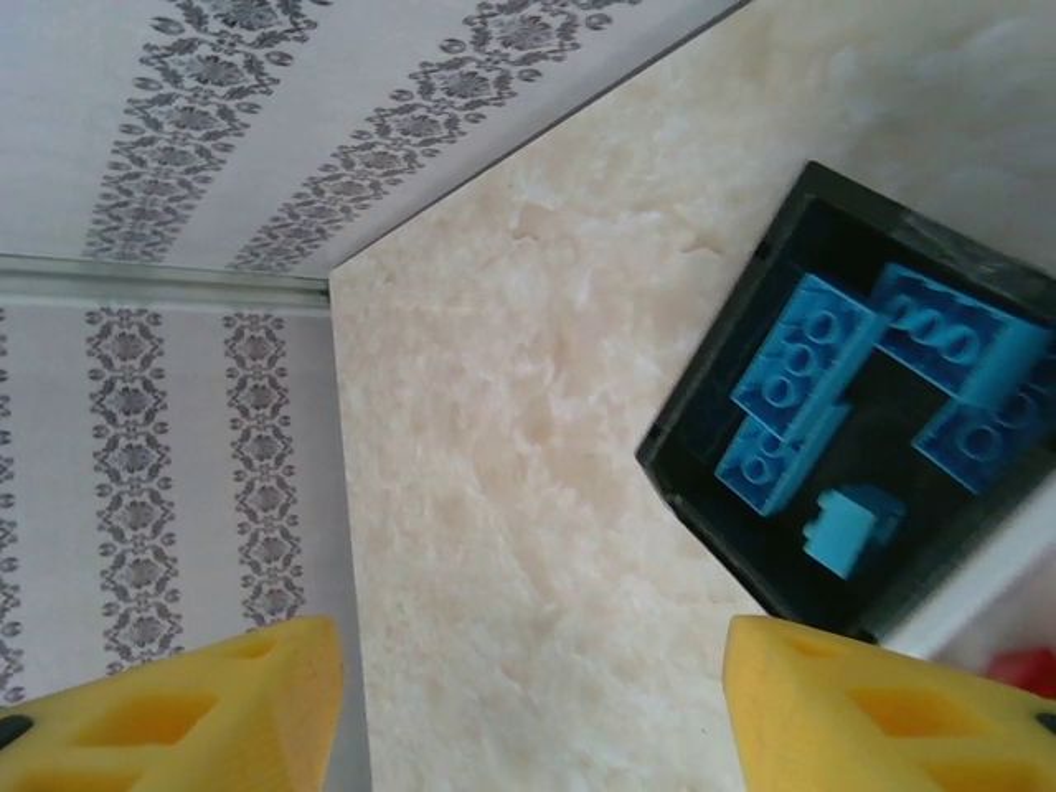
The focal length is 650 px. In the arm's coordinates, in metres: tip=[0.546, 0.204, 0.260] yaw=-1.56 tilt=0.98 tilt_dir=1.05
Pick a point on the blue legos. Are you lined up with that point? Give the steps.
Blue legos: pixel (825, 398)
Going straight down, the gripper lands at: (961, 509)
Offset right in the picture: about -0.061 m
Offset up in the picture: about 0.034 m
Picture right, in the arm's axes = (cos(yaw), sin(yaw)) = (cos(-1.56), sin(-1.56)) = (0.011, -1.000)
Picture up, in the arm's axes = (-sin(yaw), cos(yaw)) = (1.000, 0.011)
Move = offset right * picture right + offset up * picture up = -0.061 * (0.011, -1.000) + 0.034 * (1.000, 0.011) = (0.033, 0.061) m
Goal = tip + move = (0.546, 0.204) + (0.033, 0.061) = (0.579, 0.265) m
Length of the move = sqrt(0.033^2 + 0.061^2) = 0.069 m
Lined up (within 0.02 m)? 0.069 >= 0.02, so no
